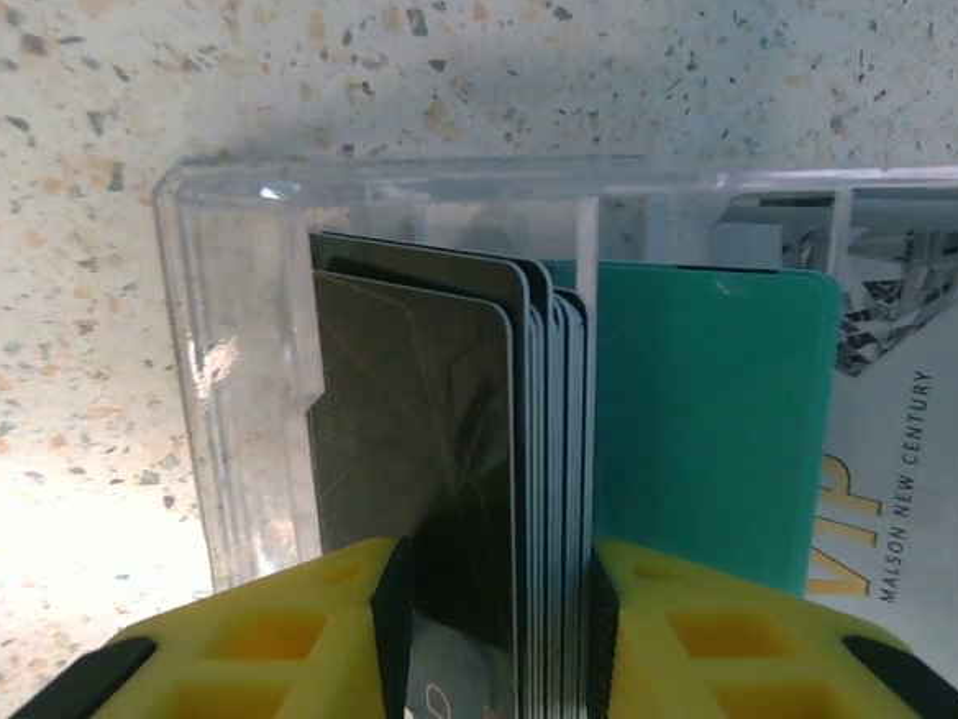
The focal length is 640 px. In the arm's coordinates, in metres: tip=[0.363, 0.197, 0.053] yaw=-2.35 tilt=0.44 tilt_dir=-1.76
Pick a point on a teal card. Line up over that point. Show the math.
Teal card: pixel (711, 407)
Where the gripper would land: (492, 570)
Error right in the image ≈ 0.030 m
Error up in the image ≈ 0.024 m
Image right, in the arm's axes = (cos(yaw), sin(yaw)) = (cos(-2.35), sin(-2.35)) = (-0.703, -0.711)
Image up, in the arm's axes = (-sin(yaw), cos(yaw)) = (0.711, -0.703)
Move = error right × image right + error up × image up = 0.030 × (-0.703, -0.711) + 0.024 × (0.711, -0.703) = (-0.004, -0.038) m
Goal = tip + move = (0.363, 0.197) + (-0.004, -0.038) = (0.359, 0.159) m
Length of the move = √((-0.004)² + (-0.038)²) = 0.038 m
Lined up already (within 0.02 m)? 0.038 ≥ 0.02, so no
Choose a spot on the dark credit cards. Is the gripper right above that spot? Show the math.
Dark credit cards: pixel (424, 457)
Where the gripper would land: (492, 570)
Error right in the image ≈ -0.010 m
Error up in the image ≈ 0.020 m
Image right, in the arm's axes = (cos(yaw), sin(yaw)) = (cos(-2.35), sin(-2.35)) = (-0.703, -0.711)
Image up, in the arm's axes = (-sin(yaw), cos(yaw)) = (0.711, -0.703)
Move = error right × image right + error up × image up = -0.010 × (-0.703, -0.711) + 0.020 × (0.711, -0.703) = (0.021, -0.007) m
Goal = tip + move = (0.363, 0.197) + (0.021, -0.007) = (0.384, 0.190) m
Length of the move = √(0.021² + (-0.007)²) = 0.022 m
Lined up (within 0.02 m)? 0.022 ≥ 0.02, so no
